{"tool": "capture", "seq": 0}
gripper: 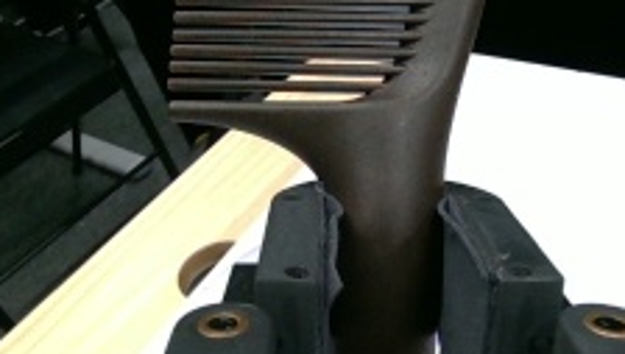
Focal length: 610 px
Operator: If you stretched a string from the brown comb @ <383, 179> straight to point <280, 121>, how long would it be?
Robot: 19mm
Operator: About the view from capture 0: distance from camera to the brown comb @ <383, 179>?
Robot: 97mm
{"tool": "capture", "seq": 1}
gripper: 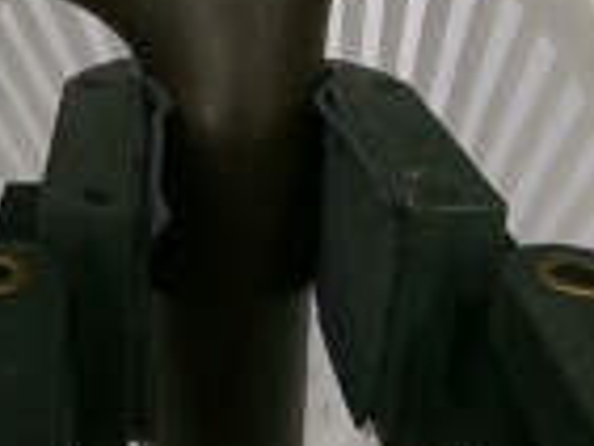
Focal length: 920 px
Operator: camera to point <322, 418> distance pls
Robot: 182mm
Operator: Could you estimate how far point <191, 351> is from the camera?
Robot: 102mm
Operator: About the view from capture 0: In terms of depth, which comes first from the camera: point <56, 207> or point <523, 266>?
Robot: Point <523, 266>
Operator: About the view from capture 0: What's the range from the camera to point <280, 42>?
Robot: 103mm
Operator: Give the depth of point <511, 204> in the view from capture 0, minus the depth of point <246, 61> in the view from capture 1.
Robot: 244mm
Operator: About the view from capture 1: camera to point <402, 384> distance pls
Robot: 87mm
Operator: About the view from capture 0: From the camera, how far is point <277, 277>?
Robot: 78mm
